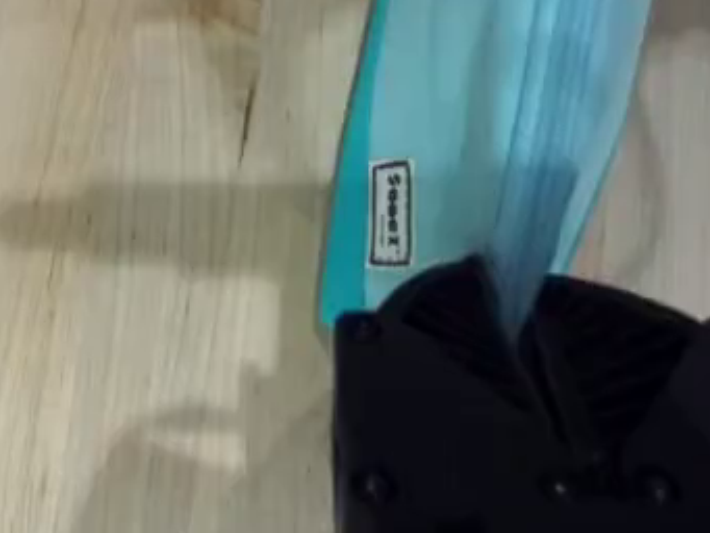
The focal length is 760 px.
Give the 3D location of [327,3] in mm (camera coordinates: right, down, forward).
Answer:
(-10, -98, 279)

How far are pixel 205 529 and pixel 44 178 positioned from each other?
0.447ft

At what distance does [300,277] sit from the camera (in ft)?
0.895

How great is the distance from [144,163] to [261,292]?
6.3 cm

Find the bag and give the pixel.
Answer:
(494, 44)

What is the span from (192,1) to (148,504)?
18.1cm

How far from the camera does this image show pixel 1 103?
265mm

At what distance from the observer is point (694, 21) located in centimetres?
29.4

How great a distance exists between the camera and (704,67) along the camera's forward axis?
0.962ft

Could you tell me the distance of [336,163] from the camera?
27.6 cm

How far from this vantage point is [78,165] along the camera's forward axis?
266 millimetres

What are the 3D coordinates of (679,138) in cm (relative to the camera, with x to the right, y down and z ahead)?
(12.2, -4.8, 29.1)

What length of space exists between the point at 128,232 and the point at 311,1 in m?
0.109

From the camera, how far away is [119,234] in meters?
0.267

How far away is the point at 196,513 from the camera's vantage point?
26.5 centimetres
